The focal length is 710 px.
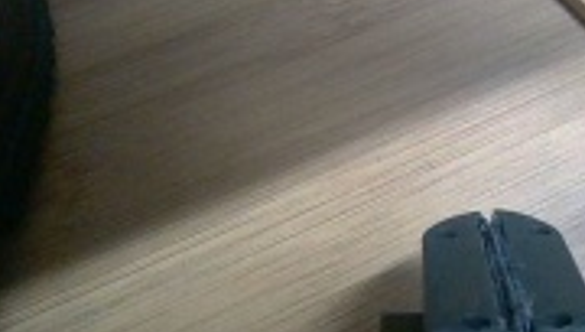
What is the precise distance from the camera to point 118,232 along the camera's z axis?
0.13 m

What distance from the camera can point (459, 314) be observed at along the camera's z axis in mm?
75

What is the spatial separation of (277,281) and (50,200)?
1.79 inches

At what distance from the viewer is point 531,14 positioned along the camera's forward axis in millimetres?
151

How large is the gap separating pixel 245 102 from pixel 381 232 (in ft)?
0.14

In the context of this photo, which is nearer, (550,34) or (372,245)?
(372,245)

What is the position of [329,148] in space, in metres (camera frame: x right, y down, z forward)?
(0.007, -0.003, 0.136)

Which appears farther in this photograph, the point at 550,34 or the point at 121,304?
the point at 550,34

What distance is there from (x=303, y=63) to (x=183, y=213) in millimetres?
42

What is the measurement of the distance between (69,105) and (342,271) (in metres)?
0.07

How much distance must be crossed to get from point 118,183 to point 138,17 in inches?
1.81

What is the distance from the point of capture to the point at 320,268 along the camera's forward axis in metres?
0.12

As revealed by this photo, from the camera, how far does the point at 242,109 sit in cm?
14.5

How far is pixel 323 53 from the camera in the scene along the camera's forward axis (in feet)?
0.50

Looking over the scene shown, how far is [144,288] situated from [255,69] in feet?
0.17

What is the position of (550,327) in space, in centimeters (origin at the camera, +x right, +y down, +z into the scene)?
(2.7, 1.7, 7.0)

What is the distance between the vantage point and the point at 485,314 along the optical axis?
0.242ft

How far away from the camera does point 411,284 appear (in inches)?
4.51

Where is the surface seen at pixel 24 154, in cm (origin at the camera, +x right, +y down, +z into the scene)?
(-4.8, -0.1, 14.0)

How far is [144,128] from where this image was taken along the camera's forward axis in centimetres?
14.5

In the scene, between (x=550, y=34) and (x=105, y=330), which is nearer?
(x=105, y=330)
